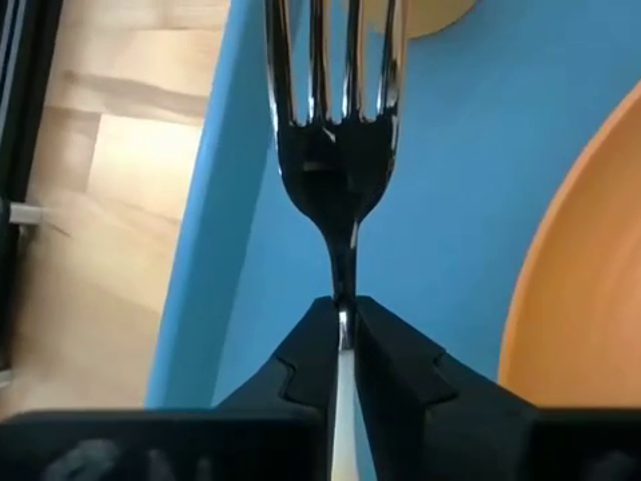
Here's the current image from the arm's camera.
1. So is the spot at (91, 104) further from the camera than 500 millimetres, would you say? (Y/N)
N
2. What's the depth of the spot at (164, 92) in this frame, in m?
roughly 0.221 metres
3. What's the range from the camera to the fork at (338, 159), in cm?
roughly 8.8 centimetres
